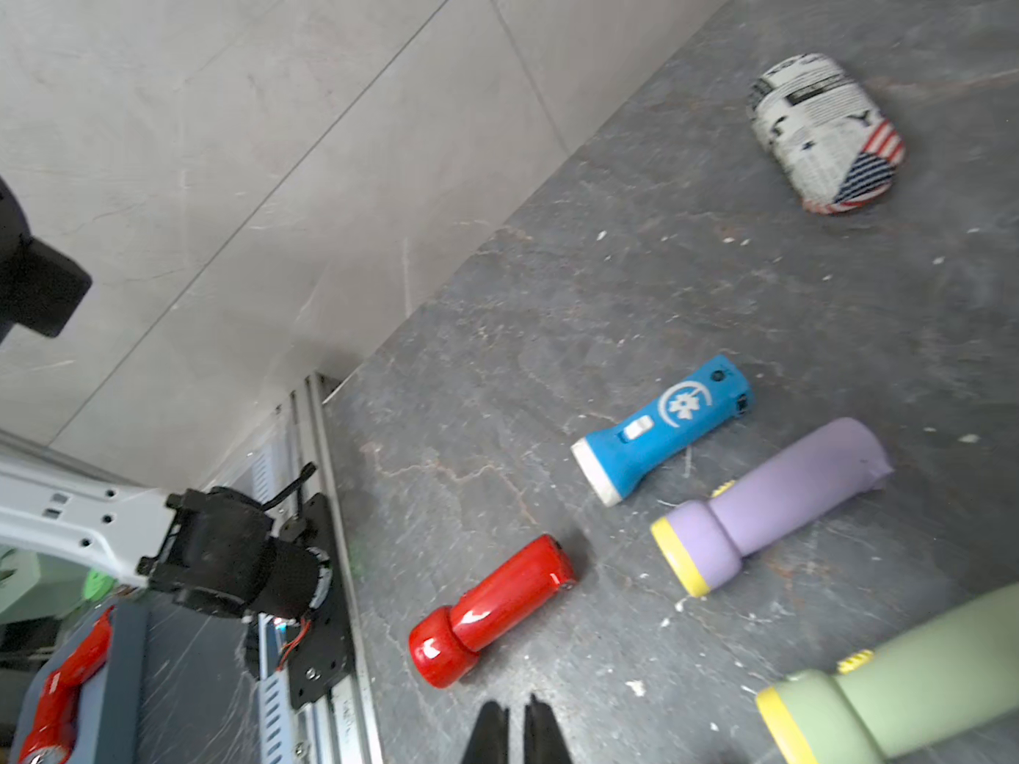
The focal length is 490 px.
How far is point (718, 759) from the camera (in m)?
0.255
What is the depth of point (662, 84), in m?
0.535
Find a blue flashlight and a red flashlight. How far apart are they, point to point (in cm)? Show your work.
Blue flashlight: pixel (617, 453), depth ~ 32.0 cm
Red flashlight: pixel (455, 631), depth ~ 34.0 cm
Difference across the image ~ 15.7 cm
Depth difference = 34.0 - 32.0 = 2.0 cm
Total distance = sqrt(difference across the image**2 + depth difference**2) = sqrt(15.7**2 + 2.0**2) = 15.8 cm
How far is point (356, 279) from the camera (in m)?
0.639
